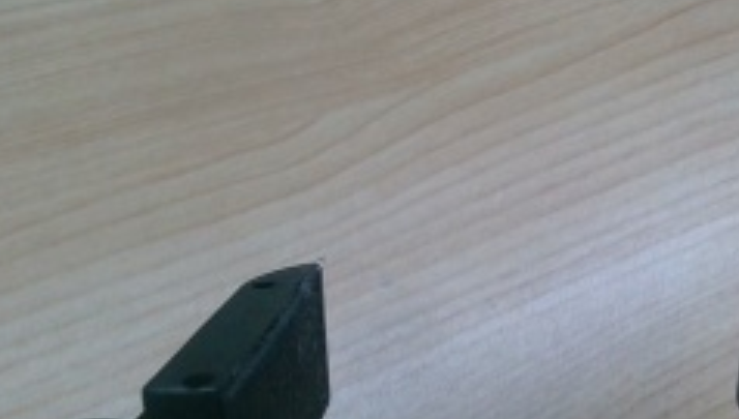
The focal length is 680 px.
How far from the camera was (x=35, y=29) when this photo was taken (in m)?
0.23

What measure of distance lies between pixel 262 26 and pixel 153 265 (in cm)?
8.8

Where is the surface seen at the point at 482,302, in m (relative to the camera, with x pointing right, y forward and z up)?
(0.026, 0.152, -0.021)

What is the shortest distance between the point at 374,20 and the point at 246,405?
164mm

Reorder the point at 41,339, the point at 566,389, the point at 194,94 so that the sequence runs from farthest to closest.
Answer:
the point at 194,94 → the point at 41,339 → the point at 566,389

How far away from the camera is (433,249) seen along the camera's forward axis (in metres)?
0.16

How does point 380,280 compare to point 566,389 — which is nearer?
point 566,389

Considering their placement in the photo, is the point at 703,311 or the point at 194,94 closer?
the point at 703,311

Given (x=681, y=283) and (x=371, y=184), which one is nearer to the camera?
(x=681, y=283)

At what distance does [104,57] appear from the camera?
215 mm

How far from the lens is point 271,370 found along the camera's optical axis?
0.265ft

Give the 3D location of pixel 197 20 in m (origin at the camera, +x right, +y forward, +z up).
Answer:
(-0.051, 0.223, 0.057)

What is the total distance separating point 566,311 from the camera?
148 millimetres

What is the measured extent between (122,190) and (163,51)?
5.3 centimetres

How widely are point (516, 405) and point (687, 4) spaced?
150 millimetres

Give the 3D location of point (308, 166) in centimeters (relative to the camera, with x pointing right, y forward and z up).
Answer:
(-1.5, 18.2, 1.1)

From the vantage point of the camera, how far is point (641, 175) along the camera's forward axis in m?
0.17

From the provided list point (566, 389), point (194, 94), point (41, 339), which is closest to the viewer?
point (566, 389)

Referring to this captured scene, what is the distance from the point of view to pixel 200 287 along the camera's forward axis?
0.533 feet

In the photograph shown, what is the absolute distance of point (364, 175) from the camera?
0.586 feet

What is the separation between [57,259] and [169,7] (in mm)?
94

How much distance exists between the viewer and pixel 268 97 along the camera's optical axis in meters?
0.20

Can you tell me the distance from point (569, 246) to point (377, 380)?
0.06 m
